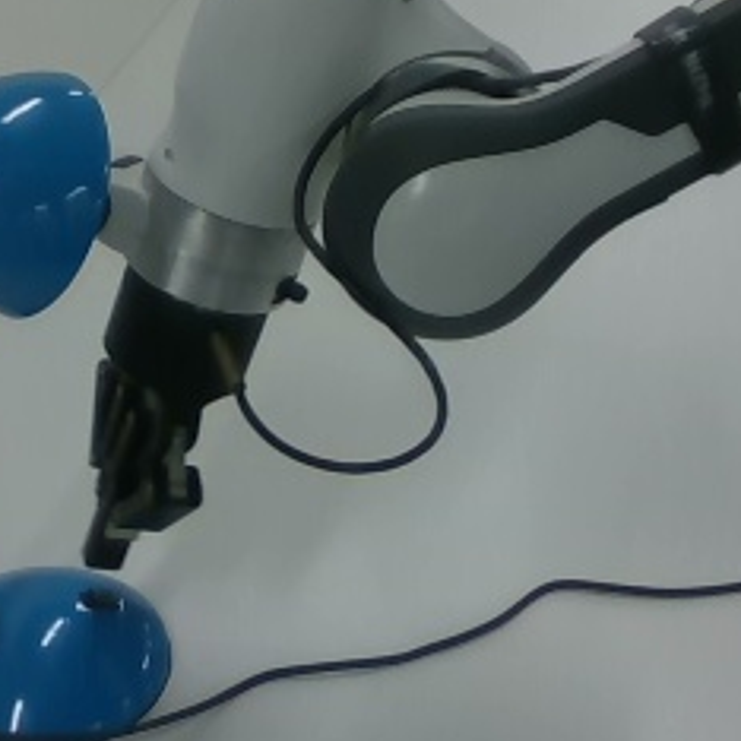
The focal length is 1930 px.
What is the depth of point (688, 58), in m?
0.757
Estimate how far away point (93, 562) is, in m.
1.021
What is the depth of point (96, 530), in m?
1.012
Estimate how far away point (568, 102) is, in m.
0.768
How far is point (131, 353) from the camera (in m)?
0.933
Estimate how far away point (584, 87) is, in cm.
76.9
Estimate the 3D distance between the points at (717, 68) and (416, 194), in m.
0.126
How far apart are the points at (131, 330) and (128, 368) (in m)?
0.019
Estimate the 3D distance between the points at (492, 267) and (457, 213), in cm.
2.7
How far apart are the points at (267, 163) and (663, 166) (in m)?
0.180
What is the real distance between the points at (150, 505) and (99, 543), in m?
0.084
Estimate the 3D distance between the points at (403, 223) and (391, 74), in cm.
11.5
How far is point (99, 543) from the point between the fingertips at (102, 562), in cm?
2.0
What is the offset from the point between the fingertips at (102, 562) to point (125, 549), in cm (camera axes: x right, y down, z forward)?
1.2, -0.8, -1.9
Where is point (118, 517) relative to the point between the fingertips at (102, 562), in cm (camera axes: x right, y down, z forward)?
0.9, -2.7, -5.3
